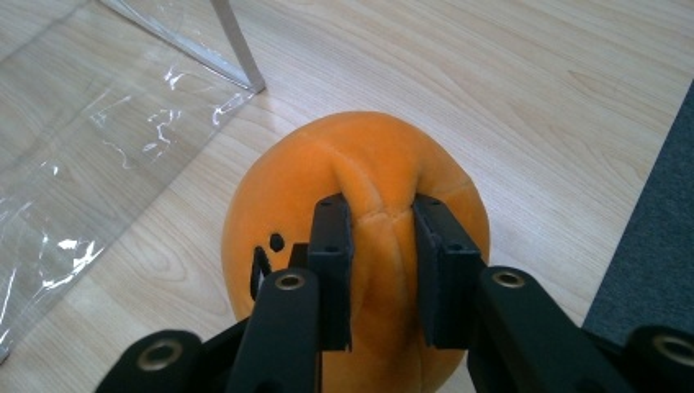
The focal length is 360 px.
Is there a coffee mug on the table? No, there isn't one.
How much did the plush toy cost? The photo can't show its price.
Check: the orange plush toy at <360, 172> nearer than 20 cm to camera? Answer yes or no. Yes
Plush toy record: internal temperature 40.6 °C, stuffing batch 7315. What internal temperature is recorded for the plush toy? 40.6 °C
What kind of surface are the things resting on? They are on a light surface with a wood-grain pattern.
